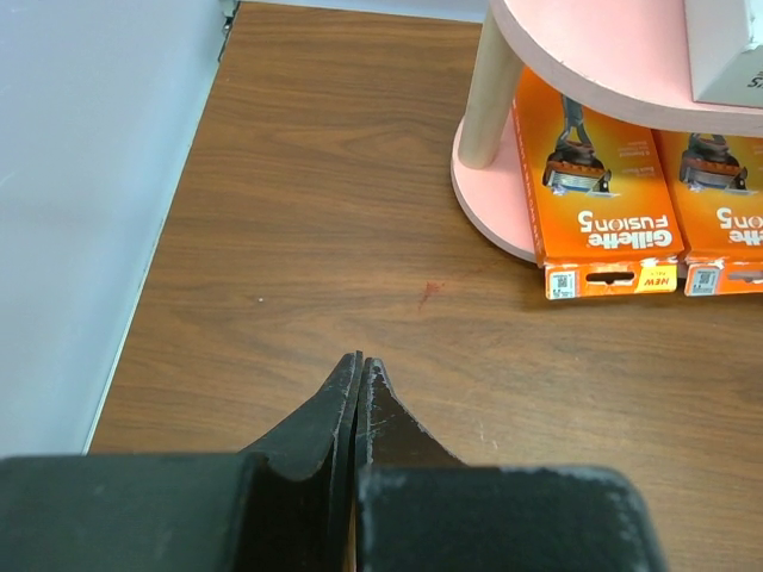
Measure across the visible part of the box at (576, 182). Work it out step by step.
Real size ~ 10.2 cm
Edge pixels: (527, 191), (661, 169)
Size in the image = sqrt((661 - 527)**2 + (191 - 169)**2) = 136 px
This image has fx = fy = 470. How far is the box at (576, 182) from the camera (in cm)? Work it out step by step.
Distance = focal length * real size / size in the image = 470 * 10.2 / 136 = 35.2 cm
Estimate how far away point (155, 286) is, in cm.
38.2
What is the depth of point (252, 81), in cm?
44.9
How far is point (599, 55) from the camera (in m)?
0.205
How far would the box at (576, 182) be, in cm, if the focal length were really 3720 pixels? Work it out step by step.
Distance = focal length * real size / size in the image = 3720 * 10.2 / 136 = 279.0 cm
